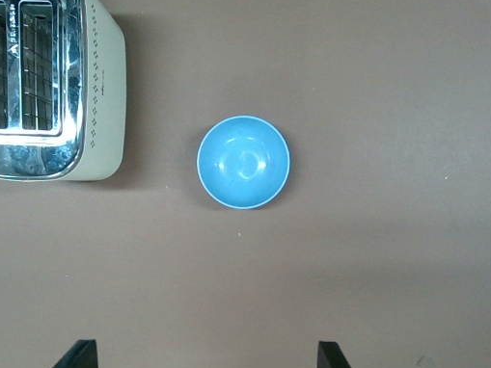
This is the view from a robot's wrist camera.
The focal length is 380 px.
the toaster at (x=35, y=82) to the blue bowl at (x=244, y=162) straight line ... 11.7 inches
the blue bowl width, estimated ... 5.5 inches
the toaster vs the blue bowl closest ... The toaster
